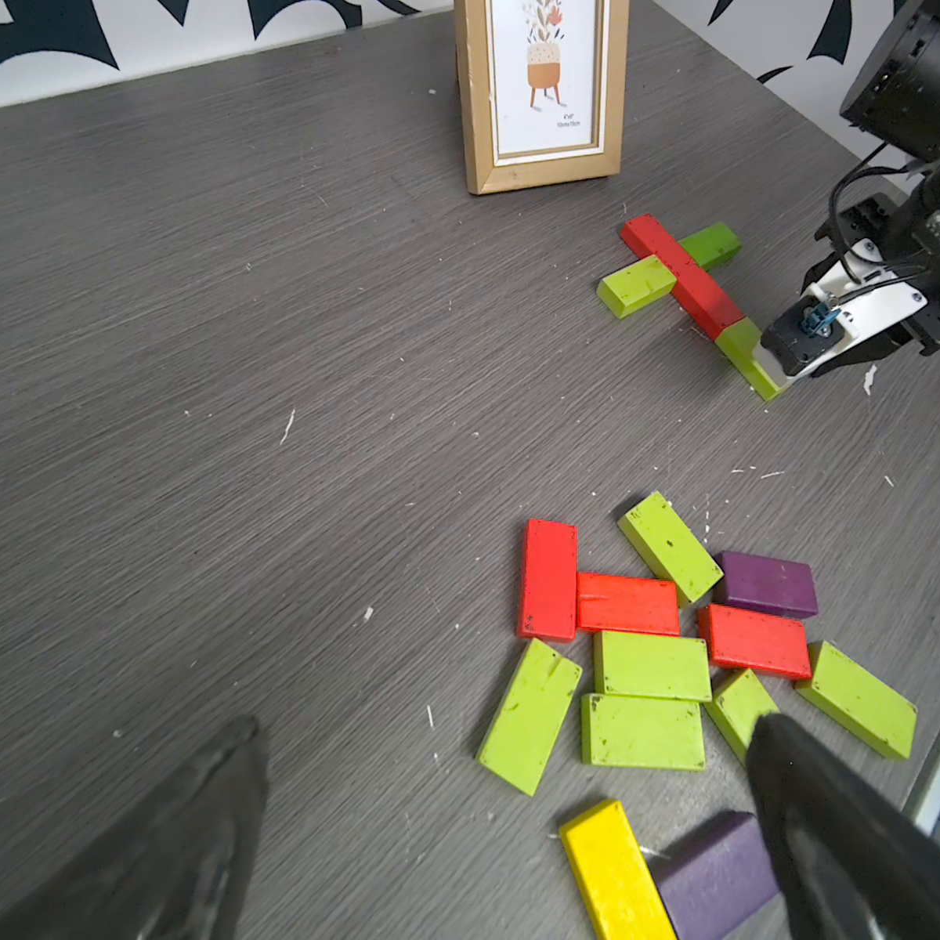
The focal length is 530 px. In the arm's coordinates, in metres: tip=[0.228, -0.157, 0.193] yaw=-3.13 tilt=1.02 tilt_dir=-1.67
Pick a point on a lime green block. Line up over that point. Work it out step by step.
Lime green block: at (865, 706)
Where the gripper would land: (436, 773)
Offset right in the image ≈ 0.230 m
Offset up in the image ≈ 0.029 m
Image right, in the arm's axes = (cos(yaw), sin(yaw)) = (cos(-3.13), sin(-3.13)) = (-1.000, -0.012)
Image up, in the arm's axes = (-sin(yaw), cos(yaw)) = (0.012, -1.000)
Move = offset right × image right + offset up × image up = 0.230 × (-1.000, -0.012) + 0.029 × (0.012, -1.000) = (-0.230, -0.032) m
Target = tip + move = (0.228, -0.157) + (-0.230, -0.032) = (-0.002, -0.189) m
Distance to move = √((-0.230)² + (-0.032)²) = 0.232 m
Lined up to begin with (within 0.02 m)? 0.232 ≥ 0.02, so no
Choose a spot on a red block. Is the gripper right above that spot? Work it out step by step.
Red block: at (755, 641)
Where the gripper would land: (436, 773)
Offset right in the image ≈ 0.171 m
Offset up in the image ≈ 0.059 m
Image right, in the arm's axes = (cos(yaw), sin(yaw)) = (cos(-3.13), sin(-3.13)) = (-1.000, -0.012)
Image up, in the arm's axes = (-sin(yaw), cos(yaw)) = (0.012, -1.000)
Move = offset right × image right + offset up × image up = 0.171 × (-1.000, -0.012) + 0.059 × (0.012, -1.000) = (-0.170, -0.061) m
Target = tip + move = (0.228, -0.157) + (-0.170, -0.061) = (0.058, -0.218) m
Distance to move = √((-0.170)² + (-0.061)²) = 0.181 m
Lined up (within 0.02 m)? 0.181 ≥ 0.02, so no
